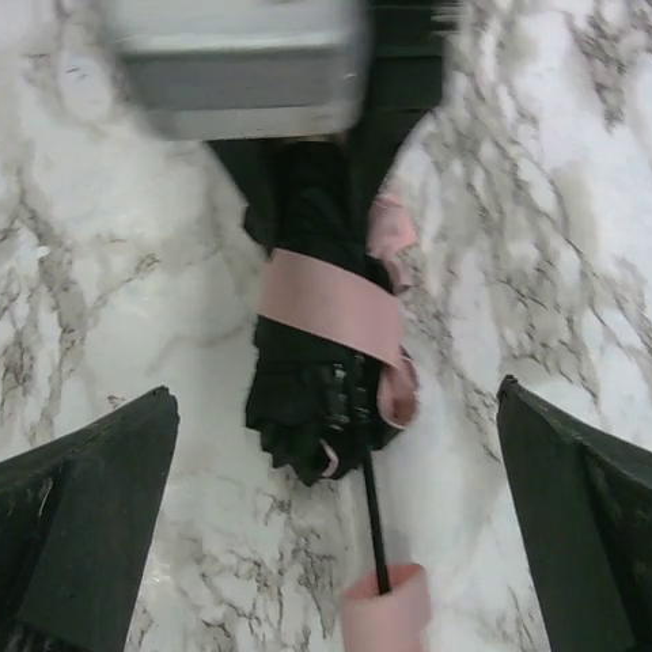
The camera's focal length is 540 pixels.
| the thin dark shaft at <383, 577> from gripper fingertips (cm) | 13.8 |
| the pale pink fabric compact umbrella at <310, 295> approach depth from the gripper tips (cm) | 7.2 |
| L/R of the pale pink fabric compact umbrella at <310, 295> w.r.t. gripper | left |
